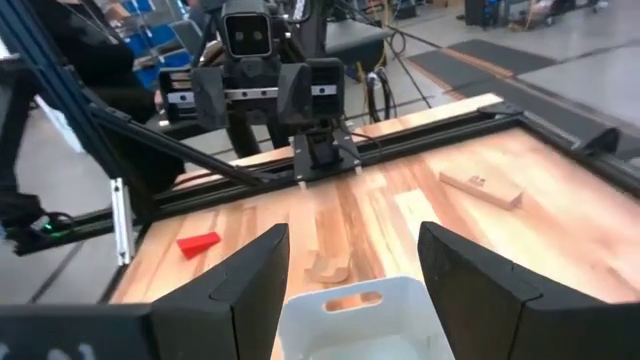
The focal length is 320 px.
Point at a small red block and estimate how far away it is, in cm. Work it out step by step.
Location: (194, 245)
Opposite edges: (181, 250), (216, 233)
Apparent span = sqrt((216 - 181)^2 + (250 - 233)^2) = 39 px
True span: about 6.1 cm
Distance from the camera = focal length * true span / apparent span = 320 * 6.1 / 39 = 50.1 cm
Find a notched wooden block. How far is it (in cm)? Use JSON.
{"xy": [494, 189], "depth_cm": 45.7}
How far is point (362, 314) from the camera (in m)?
0.309
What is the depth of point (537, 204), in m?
0.430
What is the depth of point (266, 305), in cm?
8.0
